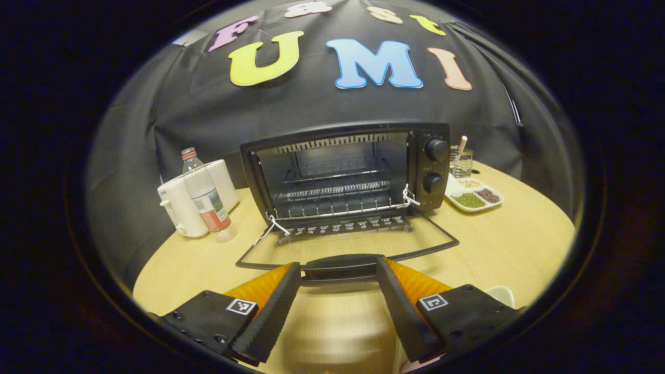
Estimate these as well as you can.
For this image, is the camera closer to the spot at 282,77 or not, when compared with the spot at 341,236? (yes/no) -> No.
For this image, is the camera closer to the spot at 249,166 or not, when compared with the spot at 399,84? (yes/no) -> Yes.
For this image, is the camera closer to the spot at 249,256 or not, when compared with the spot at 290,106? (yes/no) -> Yes.
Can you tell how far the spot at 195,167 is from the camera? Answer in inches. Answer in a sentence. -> The spot at 195,167 has a depth from the camera of 9.5 inches.
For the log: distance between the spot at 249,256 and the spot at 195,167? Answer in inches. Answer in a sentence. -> The spot at 249,256 and the spot at 195,167 sit about 8.7 inches from each other.
